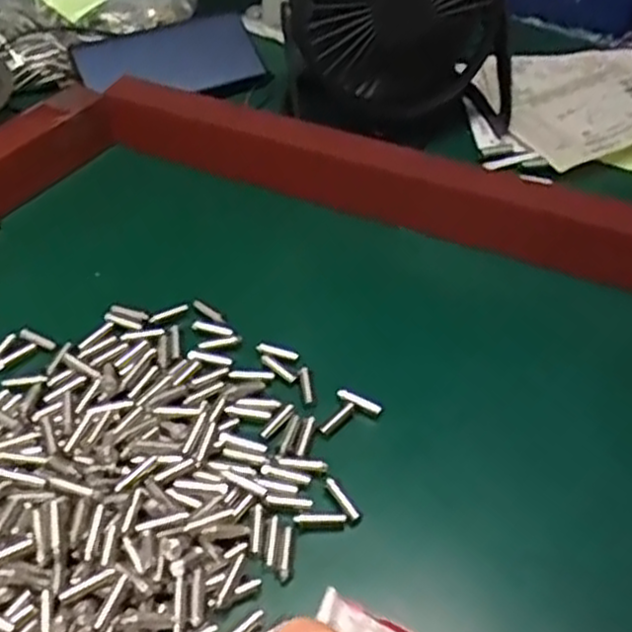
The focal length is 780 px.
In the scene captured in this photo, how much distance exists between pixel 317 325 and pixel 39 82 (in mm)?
259

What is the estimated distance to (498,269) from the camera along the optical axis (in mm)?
440

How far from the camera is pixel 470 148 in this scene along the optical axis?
50.9 cm

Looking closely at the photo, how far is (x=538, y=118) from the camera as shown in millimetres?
515

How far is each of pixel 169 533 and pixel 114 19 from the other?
386mm

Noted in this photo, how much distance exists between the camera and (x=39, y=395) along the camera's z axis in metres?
0.358

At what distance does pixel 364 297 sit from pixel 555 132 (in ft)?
0.532

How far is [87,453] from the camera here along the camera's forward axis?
337mm

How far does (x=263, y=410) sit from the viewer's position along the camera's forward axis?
14.04 inches

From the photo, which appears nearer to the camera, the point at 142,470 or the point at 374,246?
the point at 142,470

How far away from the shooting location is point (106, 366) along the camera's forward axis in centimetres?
37.1

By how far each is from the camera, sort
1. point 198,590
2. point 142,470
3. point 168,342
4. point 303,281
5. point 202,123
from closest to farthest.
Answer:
point 198,590 → point 142,470 → point 168,342 → point 202,123 → point 303,281

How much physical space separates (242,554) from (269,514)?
0.078 ft

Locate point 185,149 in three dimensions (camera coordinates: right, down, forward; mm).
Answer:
(-82, -105, 487)

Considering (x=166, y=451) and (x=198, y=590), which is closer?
(x=198, y=590)

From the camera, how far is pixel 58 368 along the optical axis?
14.57 inches

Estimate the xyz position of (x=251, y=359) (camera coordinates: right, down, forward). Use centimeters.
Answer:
(-3.1, 2.1, 37.9)

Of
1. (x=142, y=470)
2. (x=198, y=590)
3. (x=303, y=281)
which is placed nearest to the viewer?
(x=198, y=590)

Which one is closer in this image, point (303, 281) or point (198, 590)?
point (198, 590)

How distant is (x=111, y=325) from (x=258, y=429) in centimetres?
9.6

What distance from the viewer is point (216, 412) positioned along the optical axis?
0.354m

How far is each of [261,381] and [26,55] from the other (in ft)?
1.024

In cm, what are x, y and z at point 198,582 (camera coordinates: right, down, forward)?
(-4.4, 9.9, 29.5)
